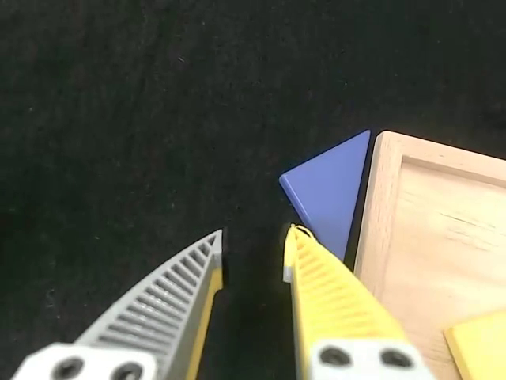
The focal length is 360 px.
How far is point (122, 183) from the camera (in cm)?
15.4
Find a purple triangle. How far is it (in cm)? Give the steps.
Pixel: (327, 191)
Edge pixels: (279, 178), (358, 195)
Span in pixels = √((358 - 279)² + (195 - 178)²) = 81 px
Physical span ≈ 3.5 cm
Distance = focal length × physical span / span in pixels = 360 × 3.5 / 81 = 15.6 cm
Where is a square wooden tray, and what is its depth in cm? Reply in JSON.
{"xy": [426, 230], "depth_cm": 16.1}
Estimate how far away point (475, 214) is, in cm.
16.5
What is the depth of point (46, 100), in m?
0.160
